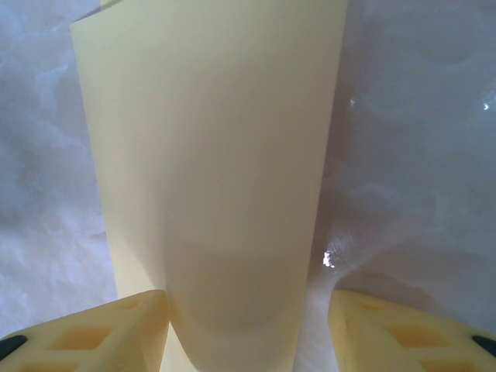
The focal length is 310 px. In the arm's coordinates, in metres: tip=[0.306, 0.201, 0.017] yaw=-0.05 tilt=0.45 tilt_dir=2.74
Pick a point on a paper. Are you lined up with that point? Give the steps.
Paper: at (207, 94)
Going straight down, the gripper lands at: (258, 291)
Offset right in the picture: about -0.015 m
Offset up in the picture: about 0.061 m
Picture right, in the arm's axes = (cos(yaw), sin(yaw)) = (cos(-0.05), sin(-0.05)) = (0.999, -0.050)
Picture up, in the arm's axes = (-sin(yaw), cos(yaw)) = (0.050, 0.999)
Move = offset right * picture right + offset up * picture up = -0.015 * (0.999, -0.050) + 0.061 * (0.050, 0.999) = (-0.012, 0.062) m
Goal = tip + move = (0.306, 0.201) + (-0.012, 0.062) = (0.294, 0.263) m
Distance to move = sqrt((-0.012)^2 + 0.062^2) = 0.063 m
Lined up (within 0.02 m)? 0.063 >= 0.02, so no
